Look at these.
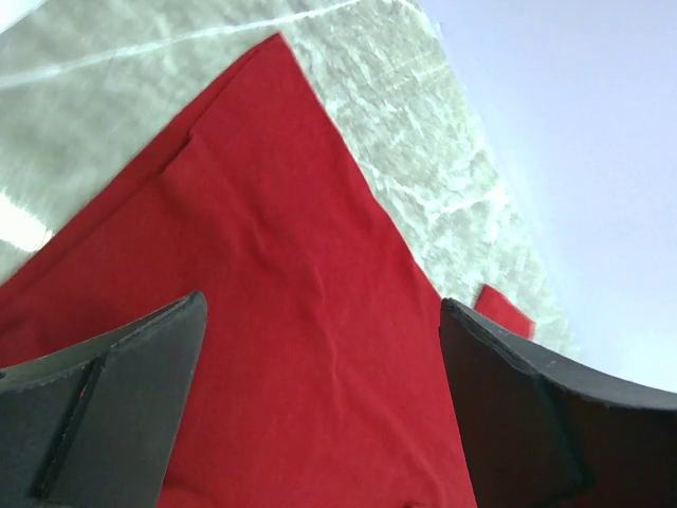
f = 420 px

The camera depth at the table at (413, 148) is 0.411 metres.
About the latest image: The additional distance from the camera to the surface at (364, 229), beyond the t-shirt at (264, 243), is 0.071 metres.
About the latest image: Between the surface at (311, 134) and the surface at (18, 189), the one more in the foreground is the surface at (18, 189).
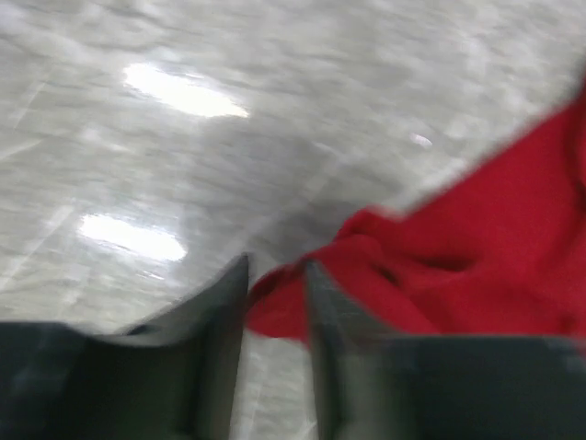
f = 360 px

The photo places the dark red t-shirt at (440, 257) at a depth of 0.253 metres.
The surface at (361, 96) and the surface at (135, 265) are 0.178 metres apart.
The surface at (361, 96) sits 0.228 metres from the camera.
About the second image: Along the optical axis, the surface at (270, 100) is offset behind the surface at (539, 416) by 0.189 metres.
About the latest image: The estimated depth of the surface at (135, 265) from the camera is 0.225 metres.
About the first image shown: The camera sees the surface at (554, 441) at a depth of 0.069 metres.
